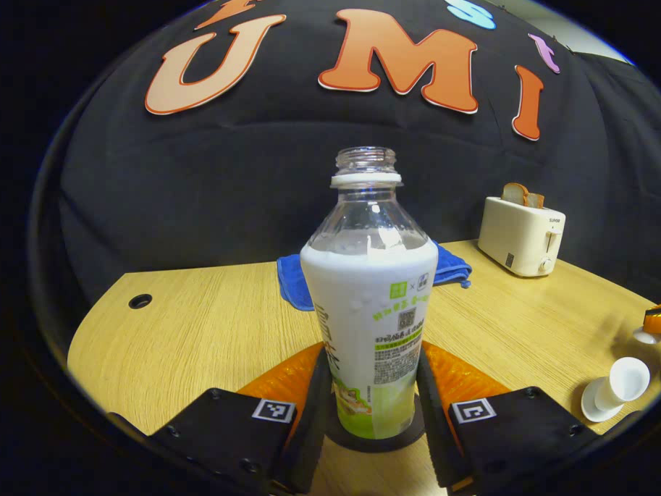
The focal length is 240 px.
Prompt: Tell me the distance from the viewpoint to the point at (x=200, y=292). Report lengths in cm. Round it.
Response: 37 cm.

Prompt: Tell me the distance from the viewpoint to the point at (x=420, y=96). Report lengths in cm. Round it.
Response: 36 cm.

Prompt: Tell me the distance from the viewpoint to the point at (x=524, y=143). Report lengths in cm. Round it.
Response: 43 cm.

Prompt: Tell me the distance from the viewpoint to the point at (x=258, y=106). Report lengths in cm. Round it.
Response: 33 cm.

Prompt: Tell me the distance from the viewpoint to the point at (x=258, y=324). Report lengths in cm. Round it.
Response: 29 cm.

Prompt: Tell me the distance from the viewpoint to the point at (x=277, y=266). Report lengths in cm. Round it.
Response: 43 cm.

